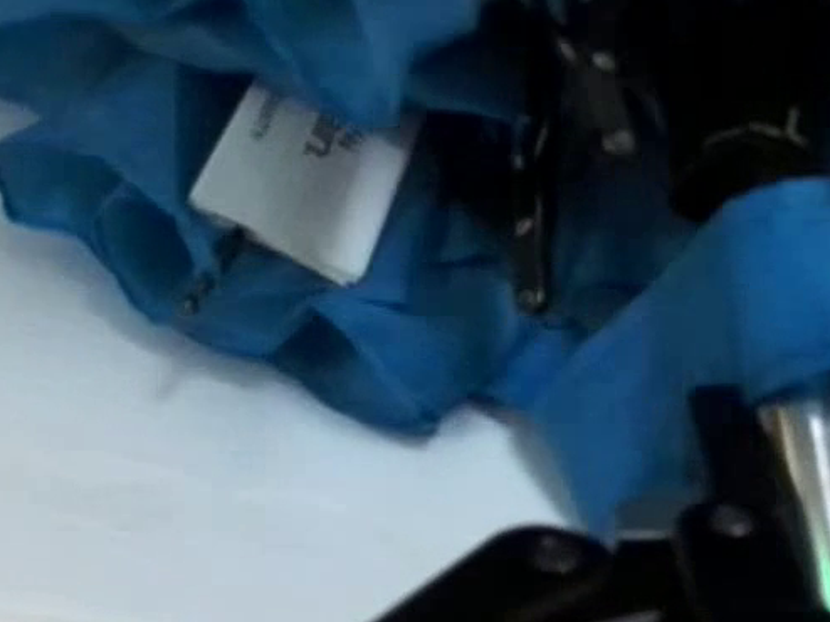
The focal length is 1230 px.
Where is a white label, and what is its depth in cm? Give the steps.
Location: (296, 180)
Endpoints: (222, 138), (390, 205)
Size in the image = √((390 − 222)² + (205 − 138)²) = 181 px
True size ≈ 2.7 cm
Distance from the camera = focal length × true size ÷ size in the image = 1230 × 2.7 ÷ 181 = 18.3 cm
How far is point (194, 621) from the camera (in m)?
0.18
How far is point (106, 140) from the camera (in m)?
0.19
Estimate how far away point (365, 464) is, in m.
0.20
